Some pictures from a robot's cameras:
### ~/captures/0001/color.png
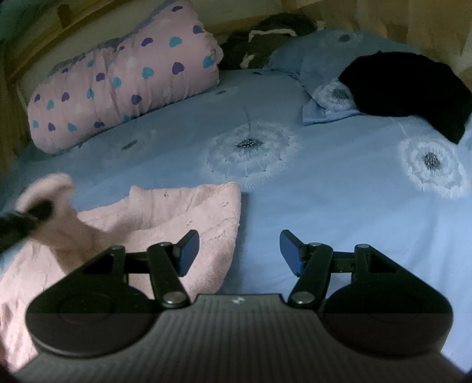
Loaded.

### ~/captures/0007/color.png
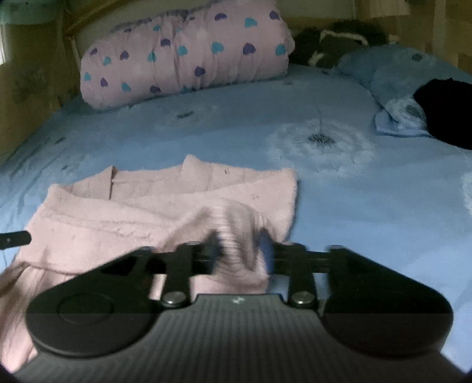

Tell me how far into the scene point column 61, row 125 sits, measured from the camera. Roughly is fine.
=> about 0.88 m
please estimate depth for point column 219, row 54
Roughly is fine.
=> about 0.63 m
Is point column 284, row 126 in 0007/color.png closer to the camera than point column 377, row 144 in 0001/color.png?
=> no
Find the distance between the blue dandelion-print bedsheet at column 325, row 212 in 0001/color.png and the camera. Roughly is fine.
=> about 0.23 m
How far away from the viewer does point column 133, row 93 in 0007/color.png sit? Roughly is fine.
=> about 0.73 m
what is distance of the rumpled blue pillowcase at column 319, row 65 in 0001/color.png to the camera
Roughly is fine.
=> about 0.53 m
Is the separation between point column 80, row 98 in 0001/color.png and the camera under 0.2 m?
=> no
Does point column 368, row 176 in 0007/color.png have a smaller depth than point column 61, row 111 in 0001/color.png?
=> yes
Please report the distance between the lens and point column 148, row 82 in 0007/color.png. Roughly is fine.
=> about 0.70 m
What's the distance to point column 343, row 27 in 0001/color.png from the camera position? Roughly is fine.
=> about 0.64 m
